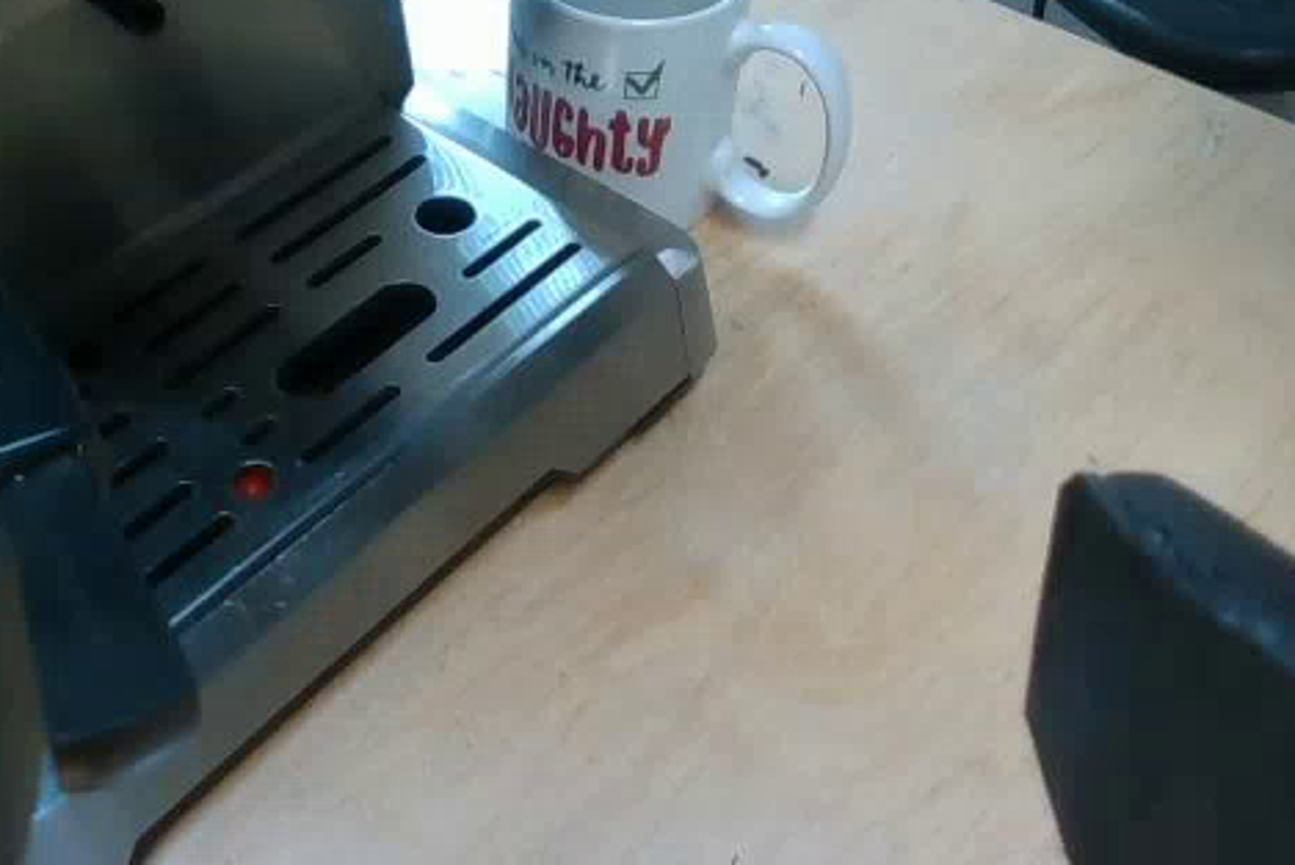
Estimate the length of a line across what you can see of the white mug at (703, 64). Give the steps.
Real size ≈ 10.8 cm
Opposite edges: (512, 56), (843, 70)
Size in pixels = √((843 - 512)² + (70 - 56)²) = 331 px
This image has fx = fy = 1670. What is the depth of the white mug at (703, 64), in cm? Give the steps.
Depth = focal length · real size / size in pixels = 1670 · 10.8 / 331 = 54.5 cm
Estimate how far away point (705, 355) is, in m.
0.52
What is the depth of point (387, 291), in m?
0.48
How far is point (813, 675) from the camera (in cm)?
45.0
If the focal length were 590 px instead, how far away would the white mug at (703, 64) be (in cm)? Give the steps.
Depth = focal length · real size / size in pixels = 590 · 10.8 / 331 = 19.3 cm
